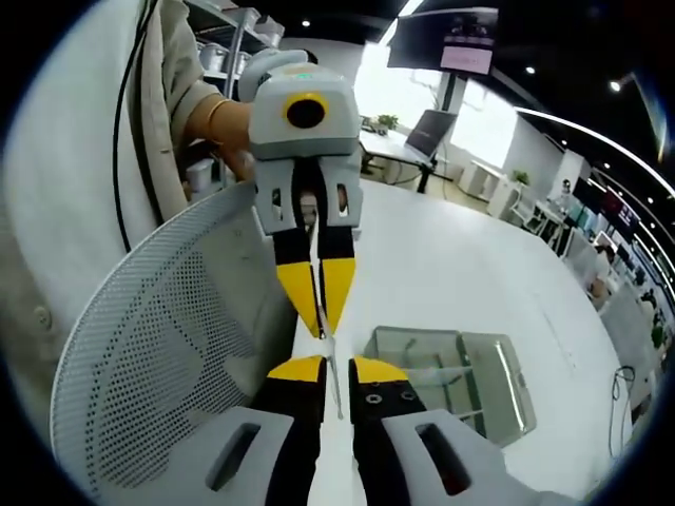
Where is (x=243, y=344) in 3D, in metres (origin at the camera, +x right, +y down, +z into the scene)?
(-0.099, 0.090, 0.207)

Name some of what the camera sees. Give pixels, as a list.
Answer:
- divider (331,369)

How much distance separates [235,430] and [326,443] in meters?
0.172

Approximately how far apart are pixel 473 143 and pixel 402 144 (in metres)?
4.209

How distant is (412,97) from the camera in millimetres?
3508

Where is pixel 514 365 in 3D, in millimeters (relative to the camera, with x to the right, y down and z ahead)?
(253, 155, 218)

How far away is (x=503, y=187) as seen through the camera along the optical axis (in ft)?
9.309

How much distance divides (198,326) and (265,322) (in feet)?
0.325

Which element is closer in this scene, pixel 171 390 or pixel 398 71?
pixel 171 390

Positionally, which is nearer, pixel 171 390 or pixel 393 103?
pixel 171 390

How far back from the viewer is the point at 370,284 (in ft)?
1.139

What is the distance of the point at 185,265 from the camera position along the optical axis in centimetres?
15.3

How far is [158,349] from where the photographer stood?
0.372 feet

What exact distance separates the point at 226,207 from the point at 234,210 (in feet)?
0.042

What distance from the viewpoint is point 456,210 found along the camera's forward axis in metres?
0.731

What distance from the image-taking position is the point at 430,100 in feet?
11.351

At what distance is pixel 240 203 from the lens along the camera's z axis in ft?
0.717

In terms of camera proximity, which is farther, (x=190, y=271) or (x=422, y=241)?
(x=422, y=241)
